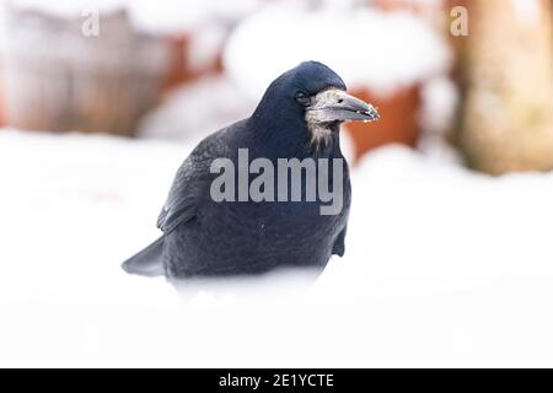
Prompt: Tell which is farther away: point (386, 149) or the black bird.
Response: point (386, 149)

Prompt: Distance of point (175, 194) from the lens?
Response: 1.60 m

Prompt: Could you work out the distance between the black bird at (266, 221) and point (118, 222)?
Response: 0.37 m

